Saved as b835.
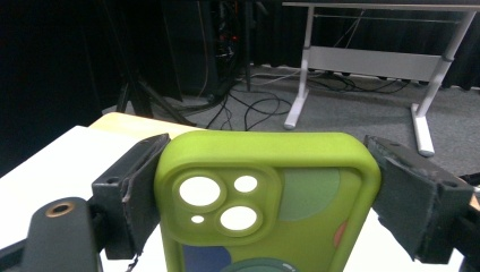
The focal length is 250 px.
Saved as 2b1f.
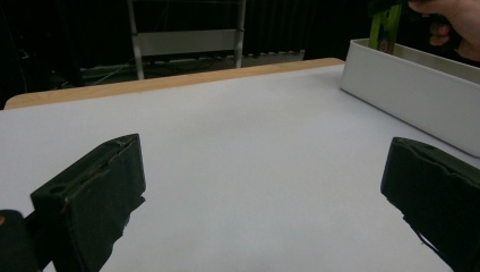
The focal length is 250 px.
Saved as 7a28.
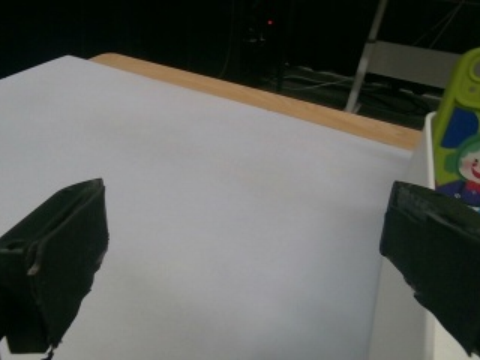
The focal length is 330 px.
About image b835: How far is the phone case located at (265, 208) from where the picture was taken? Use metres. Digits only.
0.08
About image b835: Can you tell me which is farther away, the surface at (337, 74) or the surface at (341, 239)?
surface at (337, 74)
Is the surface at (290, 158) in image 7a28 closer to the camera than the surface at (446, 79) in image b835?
Yes
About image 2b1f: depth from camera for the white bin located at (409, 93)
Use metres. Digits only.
0.40
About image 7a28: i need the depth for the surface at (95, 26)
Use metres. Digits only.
1.38
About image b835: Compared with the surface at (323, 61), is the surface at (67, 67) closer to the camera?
Yes
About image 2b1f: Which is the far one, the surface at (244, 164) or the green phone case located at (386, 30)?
green phone case located at (386, 30)
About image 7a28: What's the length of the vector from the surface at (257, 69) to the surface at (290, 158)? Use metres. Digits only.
1.67
